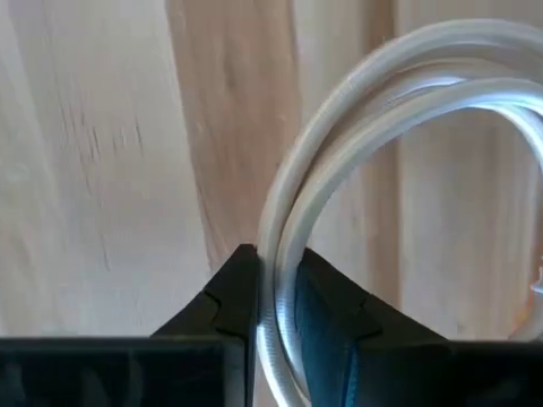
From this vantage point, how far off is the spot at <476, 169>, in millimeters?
Around 174 mm.
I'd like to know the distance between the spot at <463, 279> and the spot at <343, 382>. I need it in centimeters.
Around 14.3 cm.
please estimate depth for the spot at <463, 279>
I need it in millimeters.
Around 185 mm.
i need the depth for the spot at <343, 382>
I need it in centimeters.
Around 6.6 cm.
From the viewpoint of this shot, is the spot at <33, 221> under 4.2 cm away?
No.
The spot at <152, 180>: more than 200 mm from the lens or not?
No.
